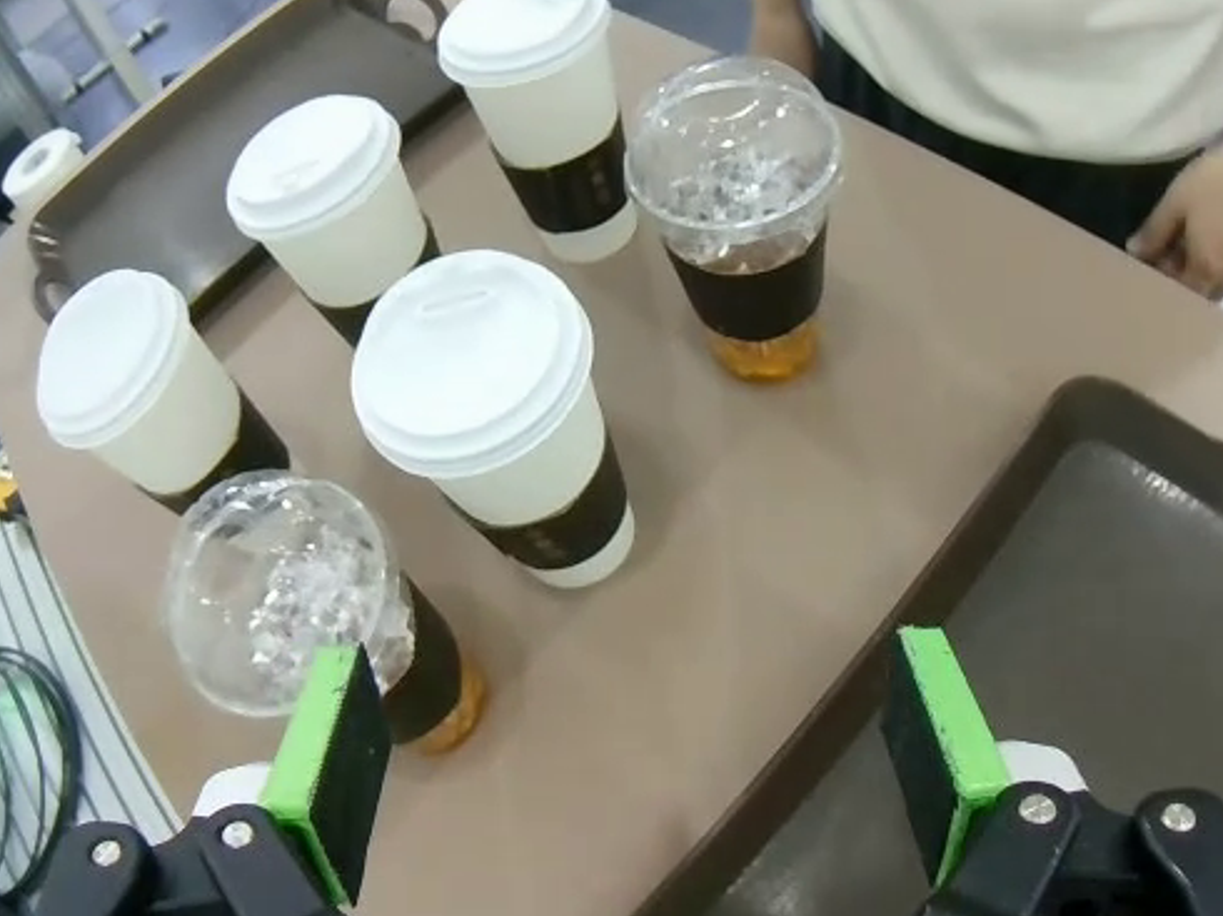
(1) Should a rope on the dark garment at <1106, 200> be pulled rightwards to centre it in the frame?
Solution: no
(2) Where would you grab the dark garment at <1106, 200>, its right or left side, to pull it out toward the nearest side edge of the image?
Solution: right
